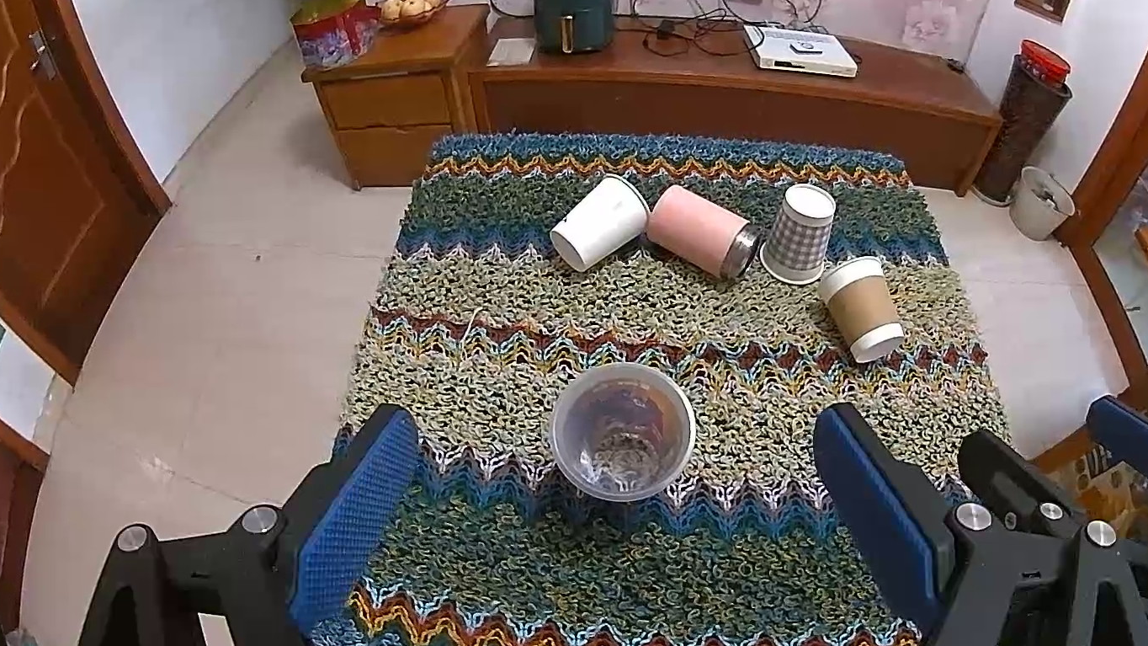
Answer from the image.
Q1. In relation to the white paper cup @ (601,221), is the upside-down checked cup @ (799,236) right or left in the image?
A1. right

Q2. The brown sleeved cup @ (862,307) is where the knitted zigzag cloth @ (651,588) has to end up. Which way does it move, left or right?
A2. right

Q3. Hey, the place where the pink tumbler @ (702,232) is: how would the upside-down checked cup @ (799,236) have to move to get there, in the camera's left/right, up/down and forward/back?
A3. 95 mm to the left; 4 mm up; 13 mm forward

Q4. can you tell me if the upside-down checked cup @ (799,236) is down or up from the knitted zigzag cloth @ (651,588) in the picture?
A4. up

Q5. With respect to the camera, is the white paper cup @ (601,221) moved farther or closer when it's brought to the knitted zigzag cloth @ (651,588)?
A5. closer

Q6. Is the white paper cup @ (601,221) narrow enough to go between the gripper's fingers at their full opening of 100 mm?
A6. yes

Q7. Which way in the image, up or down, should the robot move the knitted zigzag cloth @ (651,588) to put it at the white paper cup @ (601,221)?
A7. up

